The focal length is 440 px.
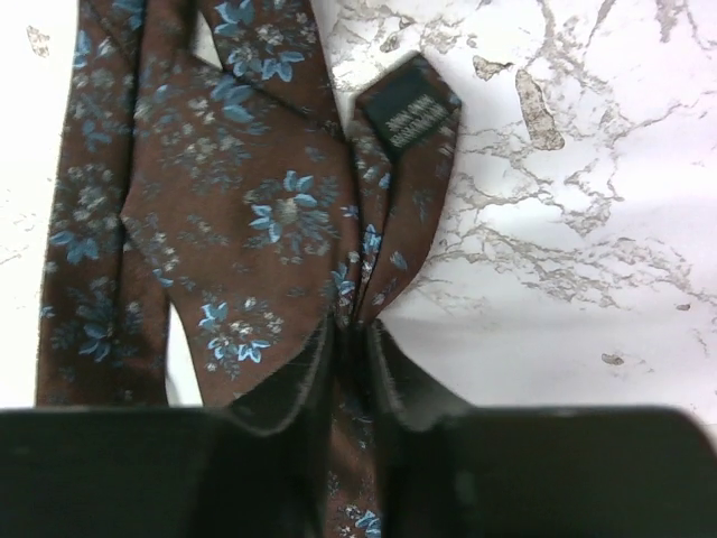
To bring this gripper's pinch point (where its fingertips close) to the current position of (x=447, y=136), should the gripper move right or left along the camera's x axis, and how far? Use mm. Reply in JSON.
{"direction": "right", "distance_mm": 30}

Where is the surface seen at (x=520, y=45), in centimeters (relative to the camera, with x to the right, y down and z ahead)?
(5.0, -6.8, 13.2)

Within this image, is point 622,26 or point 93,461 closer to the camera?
point 93,461

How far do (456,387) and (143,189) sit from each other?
13.0 centimetres

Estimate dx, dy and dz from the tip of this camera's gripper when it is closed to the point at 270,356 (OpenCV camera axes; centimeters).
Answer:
(-2.9, 1.0, 0.7)

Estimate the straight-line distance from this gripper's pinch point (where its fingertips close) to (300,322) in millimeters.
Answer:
18

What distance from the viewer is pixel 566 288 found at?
5.73 inches

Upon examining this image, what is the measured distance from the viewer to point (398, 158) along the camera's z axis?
0.452 feet

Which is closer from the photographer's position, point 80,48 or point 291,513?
point 291,513

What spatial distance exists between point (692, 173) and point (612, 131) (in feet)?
0.092

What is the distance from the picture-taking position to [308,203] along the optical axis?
0.143 m

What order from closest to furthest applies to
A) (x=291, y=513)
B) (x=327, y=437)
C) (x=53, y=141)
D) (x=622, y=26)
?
(x=291, y=513) < (x=327, y=437) < (x=622, y=26) < (x=53, y=141)

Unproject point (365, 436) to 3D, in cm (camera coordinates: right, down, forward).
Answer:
(0.3, 5.9, 15.4)

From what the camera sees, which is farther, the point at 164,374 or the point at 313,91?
the point at 164,374

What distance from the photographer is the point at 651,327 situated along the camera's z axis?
0.476 feet

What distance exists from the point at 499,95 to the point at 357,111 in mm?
44

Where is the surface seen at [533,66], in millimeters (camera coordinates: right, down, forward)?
(54, -62, 133)

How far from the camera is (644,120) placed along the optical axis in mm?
133

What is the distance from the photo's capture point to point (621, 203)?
0.454 feet

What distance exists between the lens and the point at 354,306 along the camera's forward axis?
148 millimetres

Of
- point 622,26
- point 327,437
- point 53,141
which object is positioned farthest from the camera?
point 53,141

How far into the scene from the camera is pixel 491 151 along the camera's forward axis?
13.9 cm

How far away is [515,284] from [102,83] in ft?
0.503

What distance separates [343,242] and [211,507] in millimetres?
112

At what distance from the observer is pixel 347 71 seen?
0.139 metres

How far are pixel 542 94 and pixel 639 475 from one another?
130 millimetres

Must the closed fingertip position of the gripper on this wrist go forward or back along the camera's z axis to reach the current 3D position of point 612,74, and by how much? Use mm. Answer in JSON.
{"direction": "back", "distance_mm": 18}
